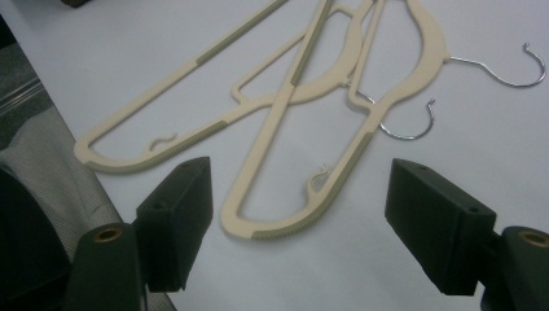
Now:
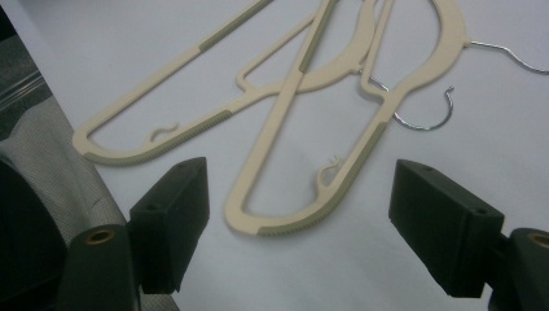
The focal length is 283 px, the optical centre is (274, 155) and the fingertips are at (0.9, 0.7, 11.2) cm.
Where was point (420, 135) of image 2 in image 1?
[404, 144]
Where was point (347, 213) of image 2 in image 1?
[337, 217]
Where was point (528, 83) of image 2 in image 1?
[503, 96]
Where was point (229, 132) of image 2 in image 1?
[224, 142]
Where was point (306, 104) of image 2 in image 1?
[297, 115]
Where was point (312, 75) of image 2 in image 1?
[303, 88]
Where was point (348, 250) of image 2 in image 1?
[338, 252]
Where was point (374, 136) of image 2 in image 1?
[361, 145]
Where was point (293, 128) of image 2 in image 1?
[285, 138]
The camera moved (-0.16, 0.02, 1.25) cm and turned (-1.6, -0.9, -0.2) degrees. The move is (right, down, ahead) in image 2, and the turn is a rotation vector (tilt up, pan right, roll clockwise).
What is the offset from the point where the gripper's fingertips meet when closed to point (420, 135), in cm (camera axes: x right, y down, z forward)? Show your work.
Same point in image 1: (404, 144)
Lens distortion: small
Without the rotation = (404, 144) rotated by (1.6, 0.9, 0.2) degrees = (410, 136)
Parallax in x = 410 - 420 = -10 px
Pixels from centre = 410 - 274 = 136 px
Depth = (focal length * move right - pixels from centre * move ahead) / parallax = (283 * (-0.16) - 136 * 1.25) / (-10) = (-45.28 - 170) / (-10) = -215.28 / (-10) = 21.5 cm
Right of the camera = (x - centre x) * depth / focal length = (420 - 274) * 21.5 / 283 = 11.1 cm
Down from the camera = (y - centre y) * depth / focal length = (135 - 155) * 21.5 / 283 = -1.5 cm
Offset = (right, down, depth) - fingertips = (11.1, -1.5, 21.5) - (0.9, 0.7, 11.2) = (10.2, -2.2, 10.3) cm
Is that point where the fingertips would close? no
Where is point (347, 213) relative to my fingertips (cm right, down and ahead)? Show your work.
Same point in image 1: (337, 217)
Lens distortion: small
Without the rotation = (337, 217) rotated by (1.6, 0.9, 0.2) degrees = (341, 209)
Parallax in x = 341 - 347 = -6 px, too small to triangulate
Depth by eye ~ 18.9 cm
Right of the camera = (x - centre x) * depth / focal length = (347 - 274) * 18.9 / 283 = 4.9 cm
Down from the camera = (y - centre y) * depth / focal length = (213 - 155) * 18.9 / 283 = 3.9 cm
Offset = (right, down, depth) - fingertips = (4.9, 3.9, 18.9) - (0.9, 0.7, 11.2) = (4.0, 3.2, 7.7) cm
Is that point where the fingertips would close? no
